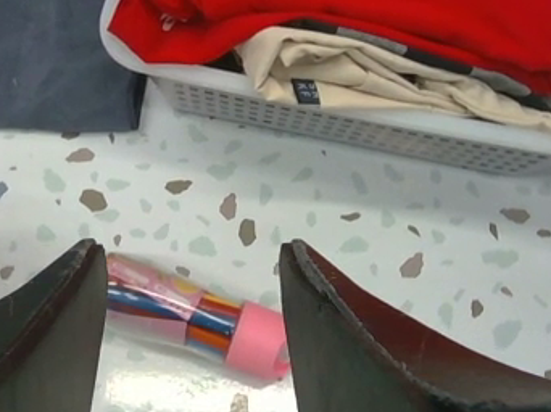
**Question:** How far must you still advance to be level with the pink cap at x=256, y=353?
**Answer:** 3.0 inches

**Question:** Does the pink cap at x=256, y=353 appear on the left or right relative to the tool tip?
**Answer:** Right

